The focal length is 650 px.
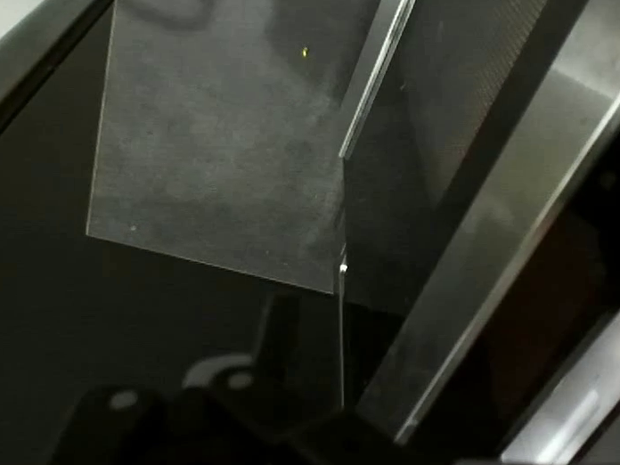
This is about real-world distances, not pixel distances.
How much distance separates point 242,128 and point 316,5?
104 millimetres

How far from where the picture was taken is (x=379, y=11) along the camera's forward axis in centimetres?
41.8

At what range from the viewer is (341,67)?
0.456 m

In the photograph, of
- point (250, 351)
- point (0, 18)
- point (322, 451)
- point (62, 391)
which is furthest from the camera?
point (0, 18)

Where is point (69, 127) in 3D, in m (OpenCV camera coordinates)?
(-0.235, -0.102, 0.669)

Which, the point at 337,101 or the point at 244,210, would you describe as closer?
the point at 337,101

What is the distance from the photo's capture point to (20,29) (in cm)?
82.1

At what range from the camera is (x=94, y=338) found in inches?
18.06

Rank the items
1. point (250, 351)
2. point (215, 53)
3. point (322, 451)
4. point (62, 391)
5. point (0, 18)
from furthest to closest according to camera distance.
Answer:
point (0, 18)
point (250, 351)
point (215, 53)
point (62, 391)
point (322, 451)

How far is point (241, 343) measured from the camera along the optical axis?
1.622 ft

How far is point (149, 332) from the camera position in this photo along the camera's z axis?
0.477m

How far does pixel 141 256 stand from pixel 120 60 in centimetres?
16.0

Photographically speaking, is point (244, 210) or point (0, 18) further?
point (0, 18)

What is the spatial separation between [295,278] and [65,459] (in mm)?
471

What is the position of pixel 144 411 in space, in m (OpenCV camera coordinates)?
(-0.026, 0.029, 0.106)

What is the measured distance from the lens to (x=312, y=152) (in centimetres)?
49.7

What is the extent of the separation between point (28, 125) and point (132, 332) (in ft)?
0.945

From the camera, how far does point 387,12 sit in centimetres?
40.4

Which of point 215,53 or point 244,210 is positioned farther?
point 244,210

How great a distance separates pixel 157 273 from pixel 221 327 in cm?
7.3

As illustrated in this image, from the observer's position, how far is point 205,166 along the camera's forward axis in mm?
504

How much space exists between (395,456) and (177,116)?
422 mm

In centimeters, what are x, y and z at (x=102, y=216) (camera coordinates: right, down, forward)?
(-16.2, -1.2, 52.9)
